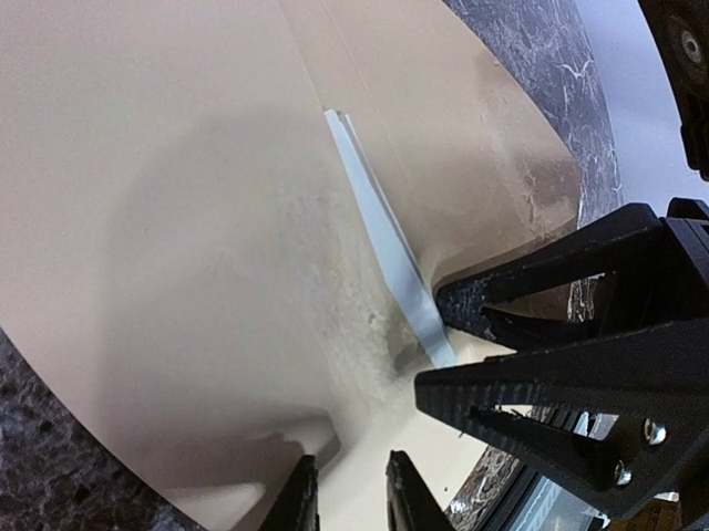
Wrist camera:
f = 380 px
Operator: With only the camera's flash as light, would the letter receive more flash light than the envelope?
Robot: no
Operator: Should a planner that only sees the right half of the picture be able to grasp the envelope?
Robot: no
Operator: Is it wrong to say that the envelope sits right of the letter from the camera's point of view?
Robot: yes
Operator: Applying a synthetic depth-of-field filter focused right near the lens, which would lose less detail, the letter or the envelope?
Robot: the envelope
